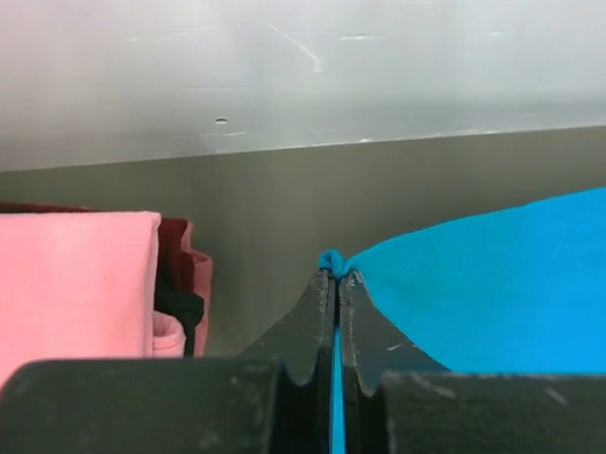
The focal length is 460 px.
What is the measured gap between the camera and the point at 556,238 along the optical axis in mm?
267

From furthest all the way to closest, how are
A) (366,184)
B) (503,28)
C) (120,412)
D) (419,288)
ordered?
(366,184)
(419,288)
(503,28)
(120,412)

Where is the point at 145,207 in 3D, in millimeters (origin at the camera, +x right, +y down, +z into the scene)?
(-88, -11, 262)

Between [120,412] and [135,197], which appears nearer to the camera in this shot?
[120,412]

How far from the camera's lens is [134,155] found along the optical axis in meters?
0.268

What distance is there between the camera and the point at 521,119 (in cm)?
29.8

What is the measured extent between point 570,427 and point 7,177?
0.294 meters

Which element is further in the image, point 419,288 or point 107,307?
point 419,288

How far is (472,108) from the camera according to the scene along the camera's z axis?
0.279 metres

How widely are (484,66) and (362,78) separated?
2.67 inches

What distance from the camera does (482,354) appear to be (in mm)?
260

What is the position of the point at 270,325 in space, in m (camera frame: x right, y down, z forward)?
(-0.017, 0.054, 0.251)

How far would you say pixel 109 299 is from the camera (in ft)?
0.586

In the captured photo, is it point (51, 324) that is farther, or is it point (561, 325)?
point (561, 325)

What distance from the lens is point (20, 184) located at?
25.8 cm

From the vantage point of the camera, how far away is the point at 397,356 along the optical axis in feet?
0.263

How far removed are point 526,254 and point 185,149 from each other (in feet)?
0.701

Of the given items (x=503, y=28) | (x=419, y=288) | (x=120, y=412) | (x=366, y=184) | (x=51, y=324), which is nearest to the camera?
(x=120, y=412)

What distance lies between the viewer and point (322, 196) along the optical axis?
278 mm

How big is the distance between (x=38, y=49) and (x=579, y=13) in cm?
24.1

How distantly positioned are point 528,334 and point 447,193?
9.9cm

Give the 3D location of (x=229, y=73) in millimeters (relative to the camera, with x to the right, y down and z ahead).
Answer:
(-34, -72, 216)

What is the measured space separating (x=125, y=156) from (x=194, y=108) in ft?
0.191
